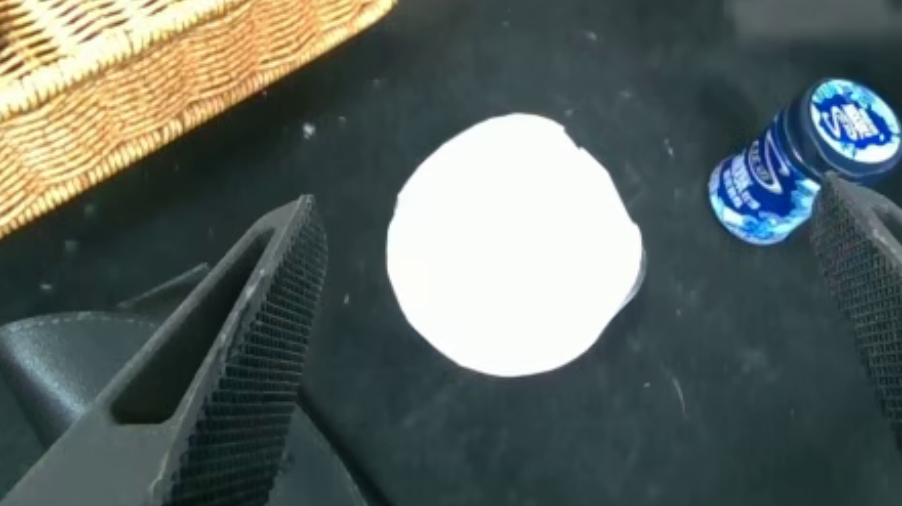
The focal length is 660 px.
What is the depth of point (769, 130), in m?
0.292
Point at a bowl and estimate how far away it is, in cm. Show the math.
Location: (515, 242)
Edges: (423, 162), (599, 337)
Apparent span = sqrt((599 - 423)^2 + (337 - 162)^2) = 248 px
True span ≈ 10.2 cm
Distance from the camera = focal length * true span / apparent span = 660 * 10.2 / 248 = 27.1 cm
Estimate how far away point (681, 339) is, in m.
0.297
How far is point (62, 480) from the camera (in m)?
0.066
